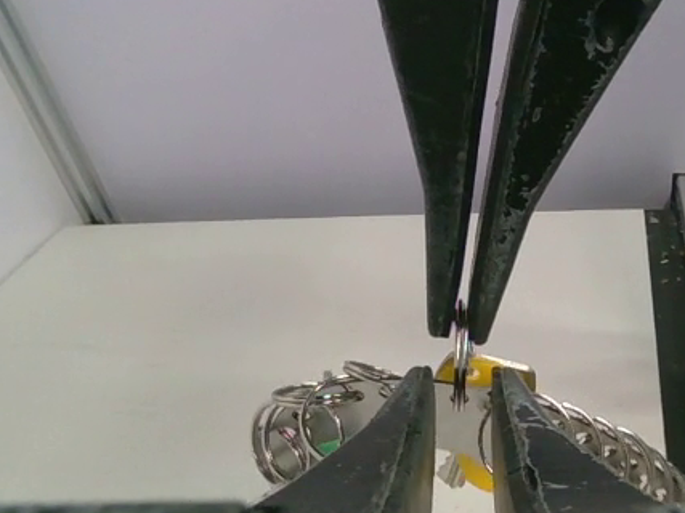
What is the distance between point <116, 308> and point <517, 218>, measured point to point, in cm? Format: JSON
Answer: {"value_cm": 68}
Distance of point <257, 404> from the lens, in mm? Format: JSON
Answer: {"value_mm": 579}
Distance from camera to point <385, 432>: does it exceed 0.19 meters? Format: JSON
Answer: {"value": false}
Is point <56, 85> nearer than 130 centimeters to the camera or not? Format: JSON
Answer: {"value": true}
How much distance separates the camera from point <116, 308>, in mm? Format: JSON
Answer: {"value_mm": 750}
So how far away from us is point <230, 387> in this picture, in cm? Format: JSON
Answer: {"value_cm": 61}
